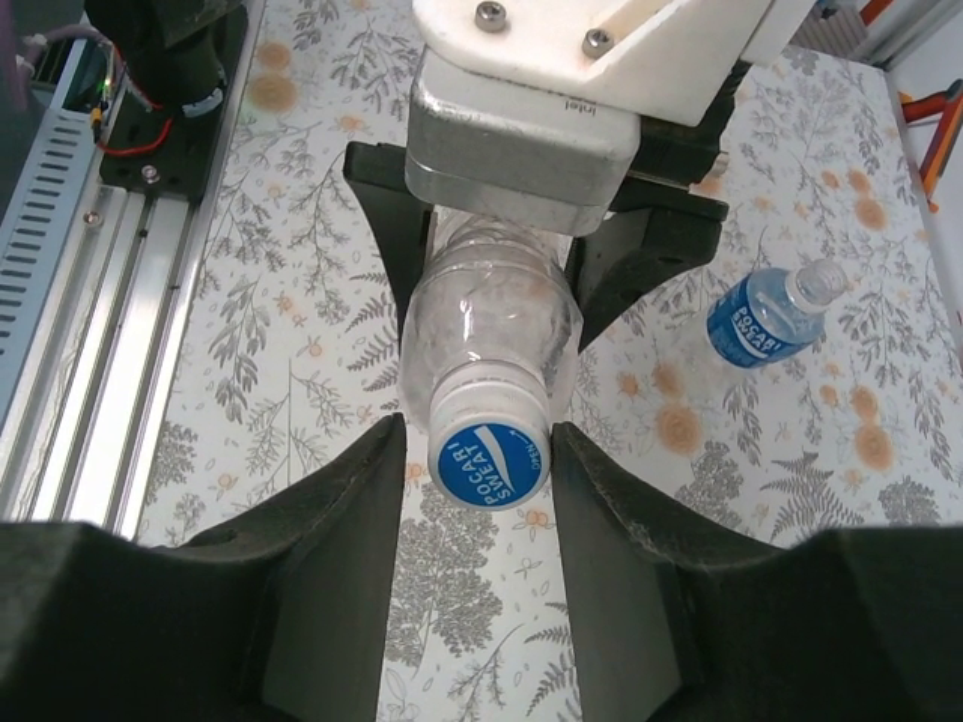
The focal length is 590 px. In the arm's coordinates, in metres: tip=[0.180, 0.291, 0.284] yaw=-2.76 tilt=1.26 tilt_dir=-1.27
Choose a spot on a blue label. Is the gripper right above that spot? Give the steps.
Blue label: pixel (489, 462)
Spot straight below the gripper: (477, 434)
Error right in the picture ≈ 0.002 m
Error up in the picture ≈ -0.008 m
Picture right, in the arm's axes = (cos(yaw), sin(yaw)) = (cos(-2.76), sin(-2.76)) = (-0.928, -0.372)
Picture up, in the arm's axes = (-sin(yaw), cos(yaw)) = (0.372, -0.928)
Move = error right · picture right + error up · picture up = 0.002 · (-0.928, -0.372) + (-0.008) · (0.372, -0.928) = (-0.005, 0.007) m
Goal = tip + move = (0.180, 0.291) + (-0.005, 0.007) = (0.175, 0.298) m
Length of the move = √((-0.005)² + 0.007²) = 0.009 m
Lined up (within 0.02 m)? 0.009 < 0.02, so yes
